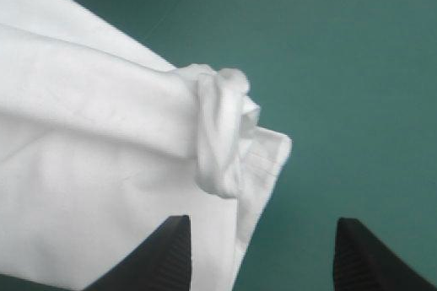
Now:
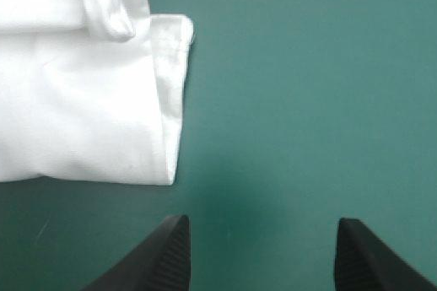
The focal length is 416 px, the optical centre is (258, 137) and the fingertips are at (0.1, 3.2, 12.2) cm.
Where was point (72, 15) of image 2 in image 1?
[177, 141]
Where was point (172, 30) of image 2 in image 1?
[267, 147]
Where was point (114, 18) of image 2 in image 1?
[228, 173]
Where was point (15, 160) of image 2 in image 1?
[63, 274]
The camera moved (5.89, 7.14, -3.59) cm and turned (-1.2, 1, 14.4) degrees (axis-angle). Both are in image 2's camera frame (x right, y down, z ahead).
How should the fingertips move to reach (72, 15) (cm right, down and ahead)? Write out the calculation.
In image 1: (177, 141)
Lens distortion: small
Without the rotation = (177, 141) rotated by (1.2, -1, -14.4) degrees = (172, 153)
Disparity in y = 153 - 15 = 138 px
Pixels from centre = 153 - 137 = 16 px
Depth = (focal length * move down - pixels from centre * move ahead) / disparity = (416 * 7.14 - 16 * (-3.59)) / 138 = (2970.24 - (-57.44)) / 138 = 3027.68 / 138 = 21.9 cm
Right of the camera = (x - centre x) * depth / focal length = (72 - 258) * 21.9 / 416 = -9.8 cm
Down from the camera = (y - centre y) * depth / focal length = (15 - 137) * 21.9 / 416 = -6.4 cm
Offset = (right, down, depth) - fingertips = (-9.8, -6.4, 21.9) - (0.1, 3.2, 12.2) = (-9.9, -9.6, 9.7) cm
Between the fingers? no
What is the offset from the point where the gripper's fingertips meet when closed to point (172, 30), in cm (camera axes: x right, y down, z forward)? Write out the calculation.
In image 1: (267, 147)
Lens distortion: small
Without the rotation = (267, 147) rotated by (1.2, -1, -14.4) degrees = (261, 137)
Disparity in y = 137 - 30 = 107 px
Pixels from centre = 137 - 137 = 0 px
Depth = (focal length * move down - pixels from centre * move ahead) / disparity = (416 * 7.14 - 0 * (-3.59)) / 107 = (2970.24 - 0) / 107 = 2970.24 / 107 = 27.8 cm
Right of the camera = (x - centre x) * depth / focal length = (172 - 258) * 27.8 / 416 = -5.7 cm
Down from the camera = (y - centre y) * depth / focal length = (30 - 137) * 27.8 / 416 = -7.2 cm
Offset = (right, down, depth) - fingertips = (-5.7, -7.2, 27.8) - (0.1, 3.2, 12.2) = (-5.8, -10.4, 15.6) cm
Between the fingers? no
